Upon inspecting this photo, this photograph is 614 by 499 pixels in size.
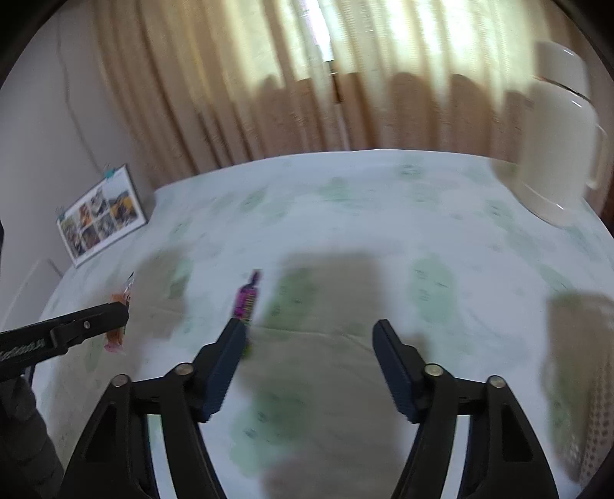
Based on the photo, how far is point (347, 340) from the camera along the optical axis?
0.521ft

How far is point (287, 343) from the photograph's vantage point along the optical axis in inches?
6.58

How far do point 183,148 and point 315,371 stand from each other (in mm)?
1060

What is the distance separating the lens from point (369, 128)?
0.685 meters

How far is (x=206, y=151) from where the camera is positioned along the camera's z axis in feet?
2.765

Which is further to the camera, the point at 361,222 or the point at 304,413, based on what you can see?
the point at 361,222

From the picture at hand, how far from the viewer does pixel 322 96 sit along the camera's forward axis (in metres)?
0.609

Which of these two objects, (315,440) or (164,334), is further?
(164,334)

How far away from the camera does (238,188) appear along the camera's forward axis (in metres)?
0.388

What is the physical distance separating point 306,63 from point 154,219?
24.25 inches

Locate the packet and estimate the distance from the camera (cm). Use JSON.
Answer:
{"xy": [117, 326], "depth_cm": 12.3}

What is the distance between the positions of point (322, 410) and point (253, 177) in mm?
360

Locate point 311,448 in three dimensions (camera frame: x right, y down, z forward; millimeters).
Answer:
(2, 113, 108)

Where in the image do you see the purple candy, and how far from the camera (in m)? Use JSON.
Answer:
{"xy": [246, 299], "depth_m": 0.196}

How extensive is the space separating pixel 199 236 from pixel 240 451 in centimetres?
27.5

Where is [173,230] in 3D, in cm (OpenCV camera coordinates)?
(-22.6, -5.0, 34.9)

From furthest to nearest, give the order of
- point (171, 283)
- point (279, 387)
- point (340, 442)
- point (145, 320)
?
1. point (171, 283)
2. point (145, 320)
3. point (279, 387)
4. point (340, 442)

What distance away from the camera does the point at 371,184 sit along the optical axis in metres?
0.304

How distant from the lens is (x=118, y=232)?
398 millimetres
